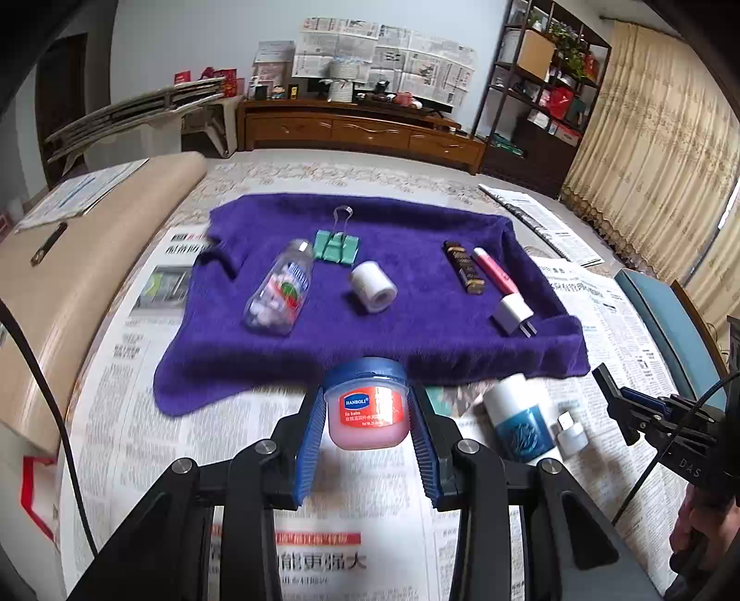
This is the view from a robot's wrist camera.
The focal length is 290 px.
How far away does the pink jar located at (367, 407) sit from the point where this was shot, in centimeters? 10.6
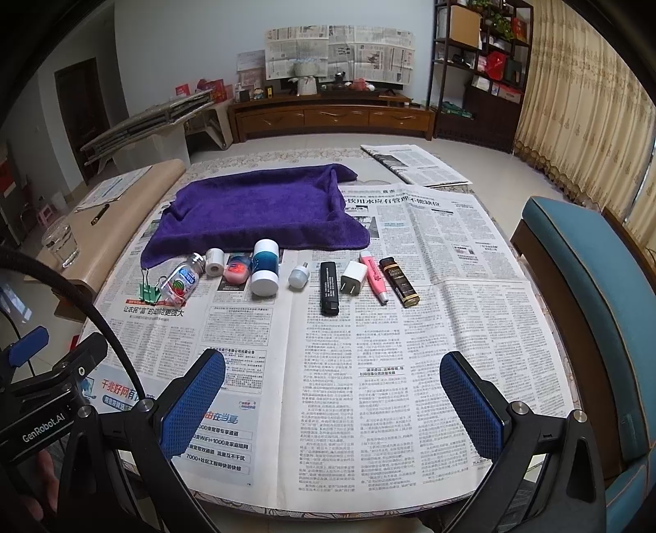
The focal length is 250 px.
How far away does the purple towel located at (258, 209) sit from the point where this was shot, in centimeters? 44.8
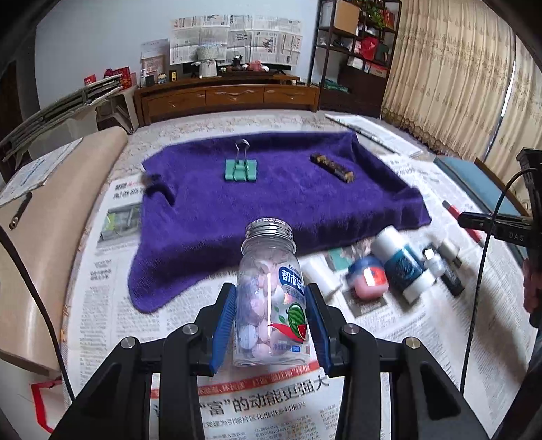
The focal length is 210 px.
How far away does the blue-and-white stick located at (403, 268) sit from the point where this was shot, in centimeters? 16.9
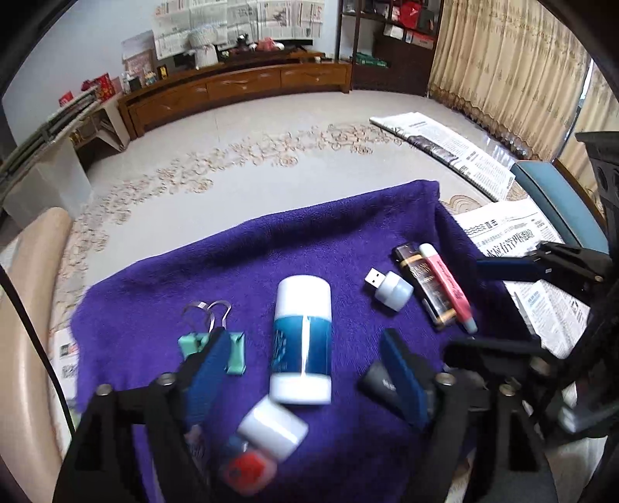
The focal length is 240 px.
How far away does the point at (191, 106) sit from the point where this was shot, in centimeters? 129.9
